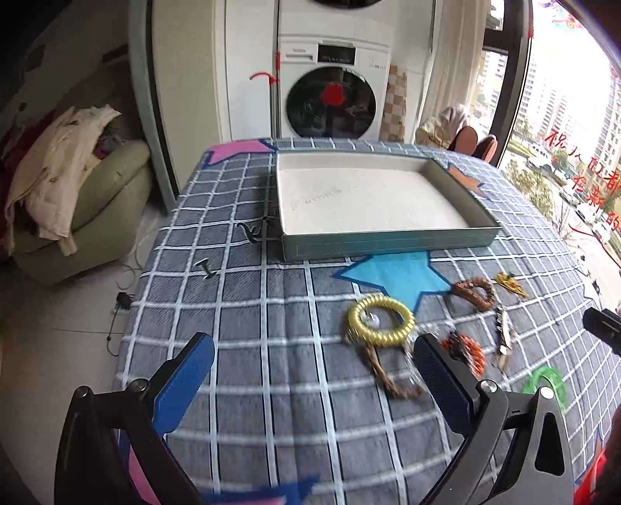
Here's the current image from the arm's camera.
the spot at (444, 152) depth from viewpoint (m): 0.52
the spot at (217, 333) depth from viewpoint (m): 0.19
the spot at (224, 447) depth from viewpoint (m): 0.13
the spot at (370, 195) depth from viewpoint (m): 0.33
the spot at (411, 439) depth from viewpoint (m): 0.13
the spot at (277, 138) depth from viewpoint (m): 0.48
